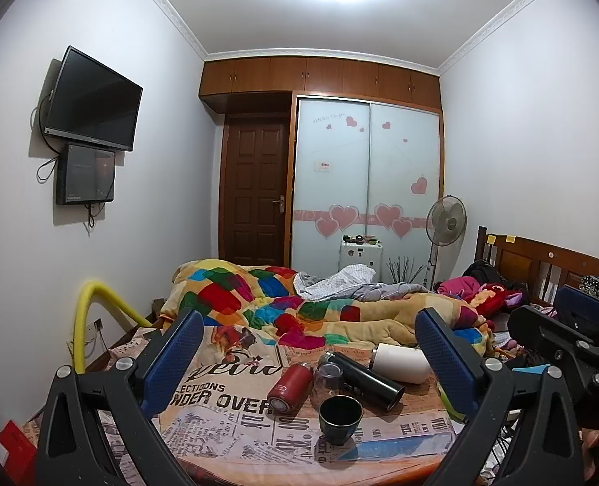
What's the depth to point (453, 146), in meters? 1.995 meters
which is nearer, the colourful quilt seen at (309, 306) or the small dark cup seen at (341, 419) the small dark cup
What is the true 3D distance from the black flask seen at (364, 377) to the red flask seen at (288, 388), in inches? 6.2 inches
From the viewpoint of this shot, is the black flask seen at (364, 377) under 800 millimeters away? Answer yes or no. yes
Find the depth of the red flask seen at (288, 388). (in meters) 0.436 meters
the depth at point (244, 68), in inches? 84.0 inches
